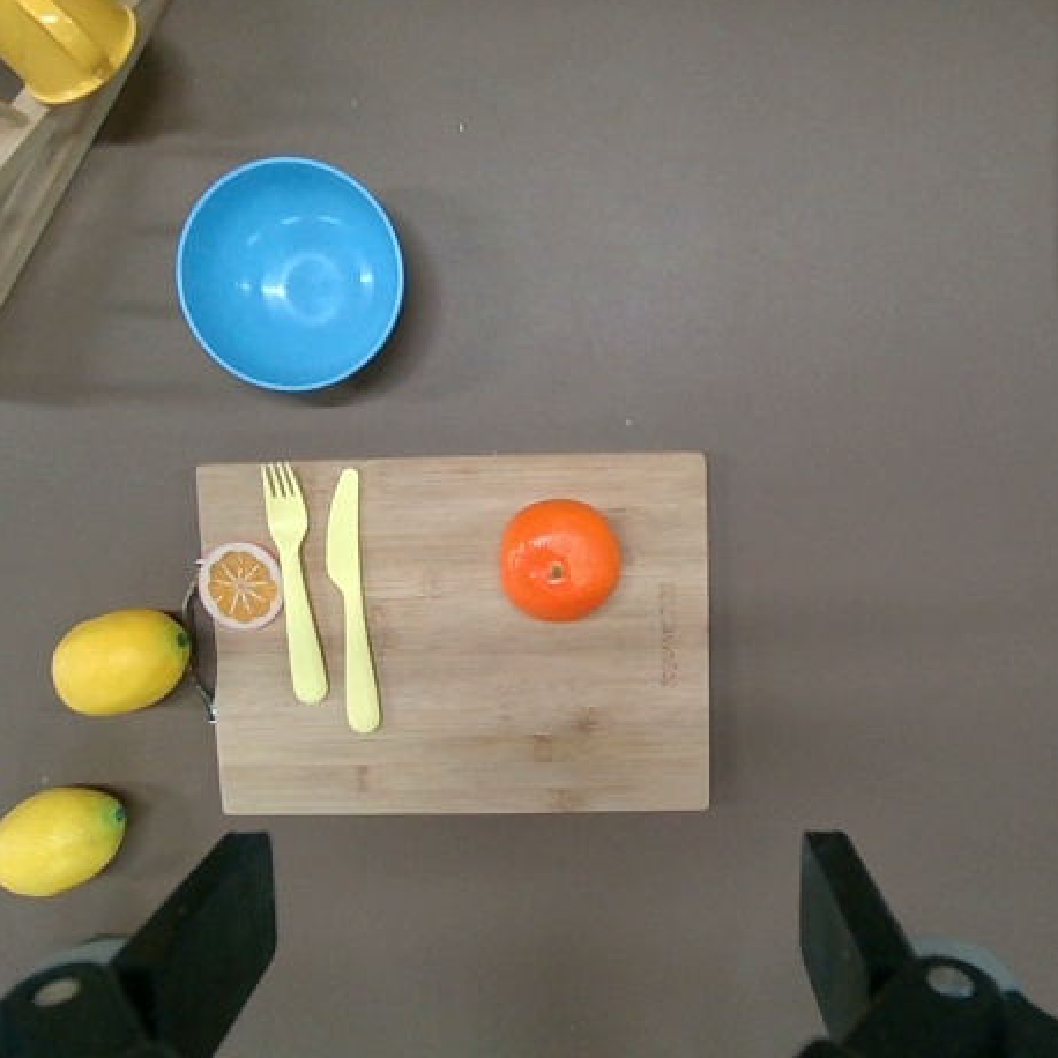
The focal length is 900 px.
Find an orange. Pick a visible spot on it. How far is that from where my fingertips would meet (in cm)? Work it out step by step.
Where the fingertips would meet: at (540, 852), depth ~ 16.4 cm
Orange: at (564, 560), depth ~ 52.7 cm
Forward = object depth - fingertip depth = 52.7 - 16.4 = 36.3 cm
Right of the fingertips ~ -0.8 cm
Down from the fingertips ~ -3.5 cm
Straight-line distance = sqrt(forward**2 + right**2 + down**2) = sqrt(36.3**2 + (-0.8)**2 + (-3.5)**2) = 36.5 cm
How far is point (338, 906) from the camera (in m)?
0.62
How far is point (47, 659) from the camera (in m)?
0.61
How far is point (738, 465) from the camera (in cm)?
58.6
